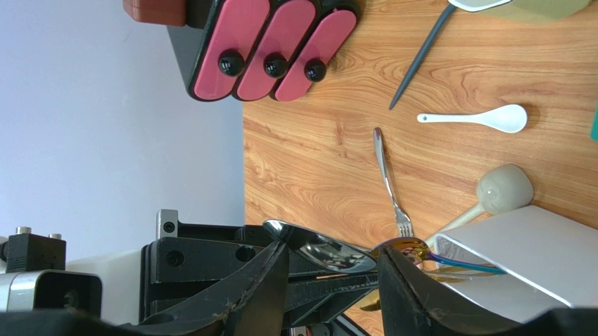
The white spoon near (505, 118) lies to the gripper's right.
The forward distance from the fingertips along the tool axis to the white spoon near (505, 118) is 19 cm.
